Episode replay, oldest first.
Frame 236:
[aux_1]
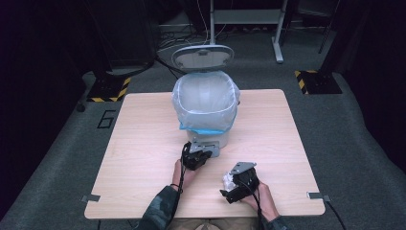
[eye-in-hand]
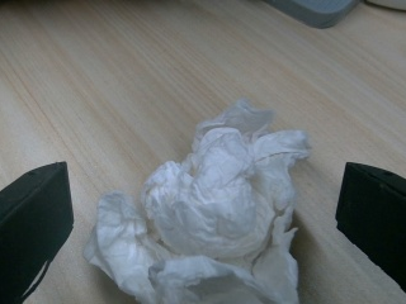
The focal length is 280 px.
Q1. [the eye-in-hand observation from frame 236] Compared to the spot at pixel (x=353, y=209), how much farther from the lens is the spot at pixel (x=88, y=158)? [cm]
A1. 3.7

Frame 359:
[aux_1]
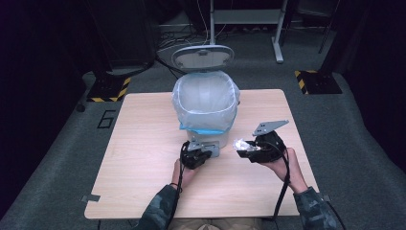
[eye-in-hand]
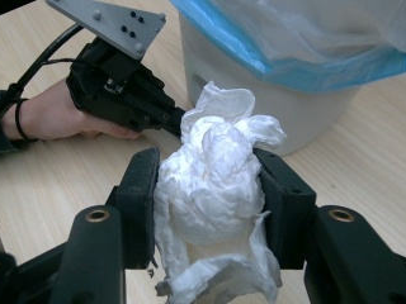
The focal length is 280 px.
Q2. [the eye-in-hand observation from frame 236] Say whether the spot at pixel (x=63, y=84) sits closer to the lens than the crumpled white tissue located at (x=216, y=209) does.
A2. No.

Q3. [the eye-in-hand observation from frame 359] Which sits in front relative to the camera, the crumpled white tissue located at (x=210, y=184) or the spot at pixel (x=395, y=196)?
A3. crumpled white tissue located at (x=210, y=184)

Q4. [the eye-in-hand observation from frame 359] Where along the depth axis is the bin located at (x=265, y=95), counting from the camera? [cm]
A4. 22.2

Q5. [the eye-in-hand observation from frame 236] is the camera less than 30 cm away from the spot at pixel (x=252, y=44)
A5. Yes.

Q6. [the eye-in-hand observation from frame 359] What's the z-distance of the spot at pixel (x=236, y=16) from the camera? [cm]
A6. 17.7

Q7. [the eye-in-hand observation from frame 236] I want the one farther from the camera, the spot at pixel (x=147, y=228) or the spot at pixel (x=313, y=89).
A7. spot at pixel (x=313, y=89)

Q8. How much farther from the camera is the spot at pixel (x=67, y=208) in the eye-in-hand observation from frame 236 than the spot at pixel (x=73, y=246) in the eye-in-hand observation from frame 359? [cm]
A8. 2.1

